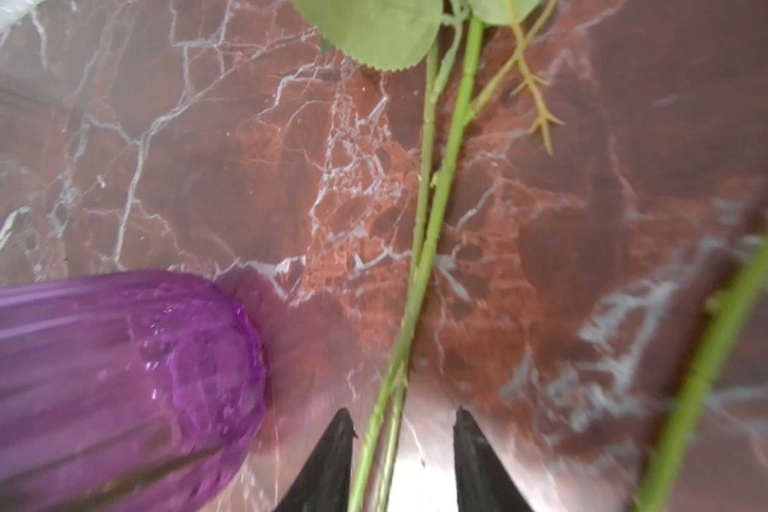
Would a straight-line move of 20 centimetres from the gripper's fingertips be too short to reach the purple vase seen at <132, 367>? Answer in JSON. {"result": false}
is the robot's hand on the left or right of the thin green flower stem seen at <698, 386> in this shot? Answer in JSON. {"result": "left"}
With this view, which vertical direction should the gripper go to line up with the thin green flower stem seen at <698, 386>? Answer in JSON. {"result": "up"}
